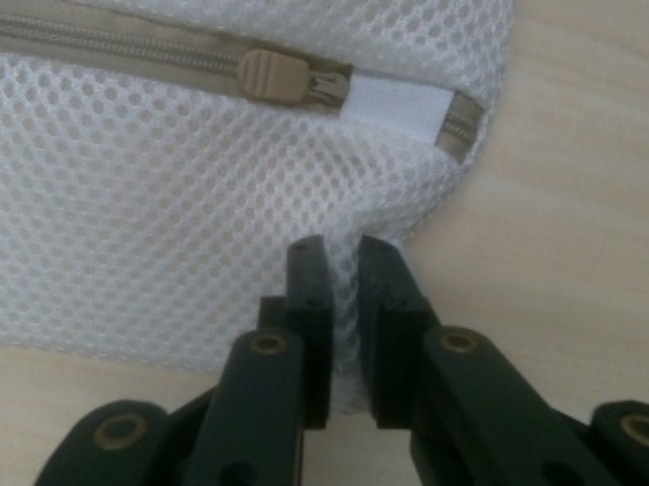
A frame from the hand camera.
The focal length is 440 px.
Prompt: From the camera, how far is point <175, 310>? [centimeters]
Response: 9.6 centimeters or so.

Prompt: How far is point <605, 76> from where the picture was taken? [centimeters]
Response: Estimated at 11.9 centimeters.

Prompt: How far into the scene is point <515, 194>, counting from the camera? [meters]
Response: 0.118 meters from the camera.

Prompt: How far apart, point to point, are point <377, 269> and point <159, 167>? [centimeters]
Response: Around 4.9 centimeters.

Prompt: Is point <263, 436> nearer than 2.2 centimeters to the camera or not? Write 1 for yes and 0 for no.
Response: 0

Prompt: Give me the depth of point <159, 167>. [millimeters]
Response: Estimated at 91 millimeters.

